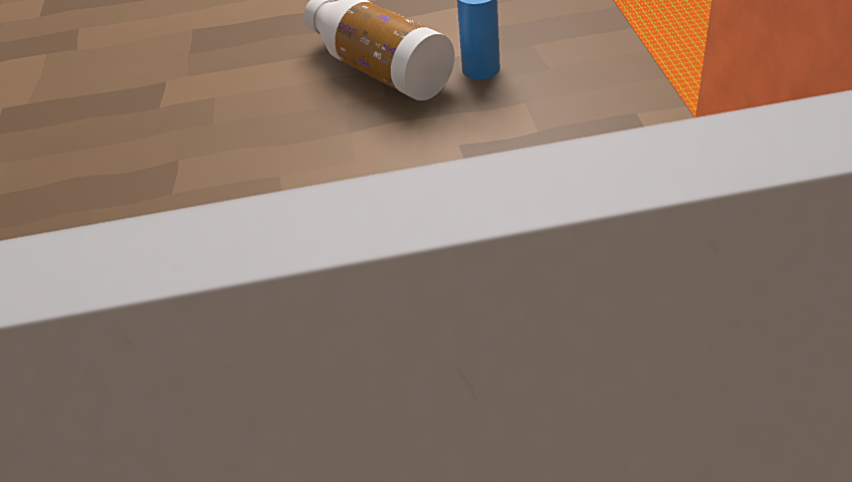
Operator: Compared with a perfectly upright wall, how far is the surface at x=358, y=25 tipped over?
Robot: 54°
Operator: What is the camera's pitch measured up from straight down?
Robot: 47°
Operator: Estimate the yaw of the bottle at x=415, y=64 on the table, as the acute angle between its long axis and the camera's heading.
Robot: 39°
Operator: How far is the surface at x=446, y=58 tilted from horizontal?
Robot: 90°
